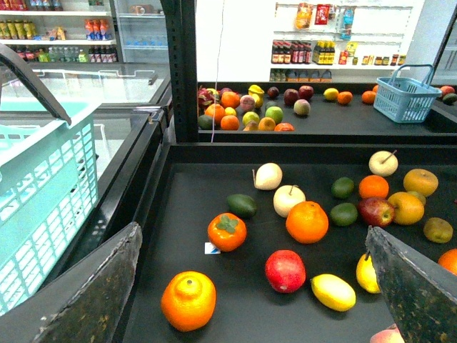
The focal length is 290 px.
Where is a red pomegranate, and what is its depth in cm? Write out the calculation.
Location: (284, 269)
Opposite edges: (285, 250), (285, 293)
Span in the image = 293 - 250 = 43 px
Real span: about 8.0 cm
Depth = focal length * real span / span in the image = 290 * 8.0 / 43 = 54.0 cm
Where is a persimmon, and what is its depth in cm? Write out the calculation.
Location: (226, 232)
Opposite edges: (212, 219), (242, 244)
Span in the image = sqrt((242 - 212)^2 + (244 - 219)^2) = 39 px
Real span: about 8.8 cm
Depth = focal length * real span / span in the image = 290 * 8.8 / 39 = 65.4 cm
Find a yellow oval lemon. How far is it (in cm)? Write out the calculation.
Location: (333, 291)
Opposite edges: (323, 304), (342, 279)
Span in the image = sqrt((342 - 323)^2 + (304 - 279)^2) = 31 px
Real span: about 6.0 cm
Depth = focal length * real span / span in the image = 290 * 6.0 / 31 = 56.1 cm
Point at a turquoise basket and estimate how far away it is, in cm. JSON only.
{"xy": [42, 193], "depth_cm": 36.1}
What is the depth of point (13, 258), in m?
0.321
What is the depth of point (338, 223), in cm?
72.2
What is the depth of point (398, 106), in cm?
139.2
